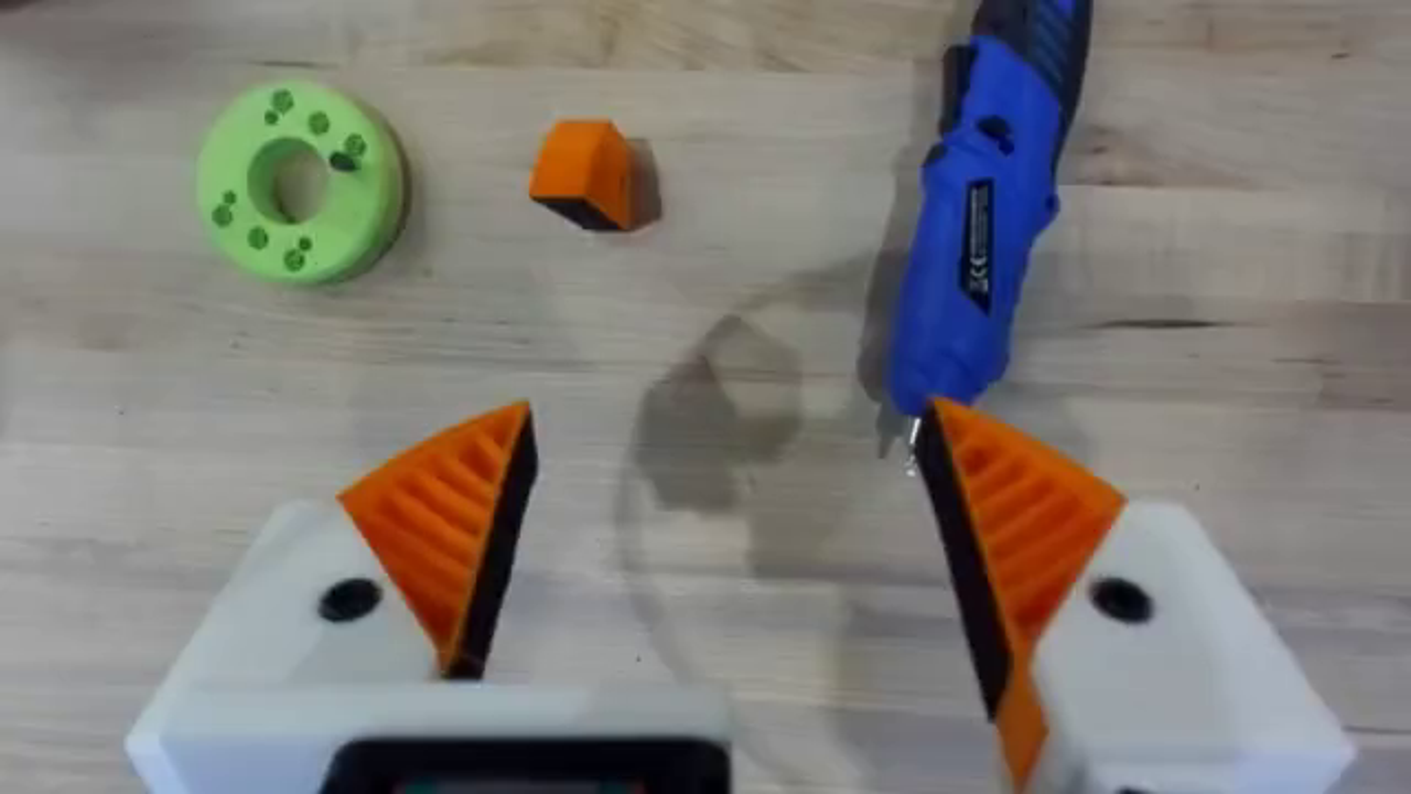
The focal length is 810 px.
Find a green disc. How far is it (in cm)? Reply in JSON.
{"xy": [292, 117], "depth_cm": 35.0}
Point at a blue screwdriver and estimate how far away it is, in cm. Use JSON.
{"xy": [1017, 69], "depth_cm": 30.8}
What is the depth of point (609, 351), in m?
0.365
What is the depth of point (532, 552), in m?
0.373
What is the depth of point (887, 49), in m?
0.347
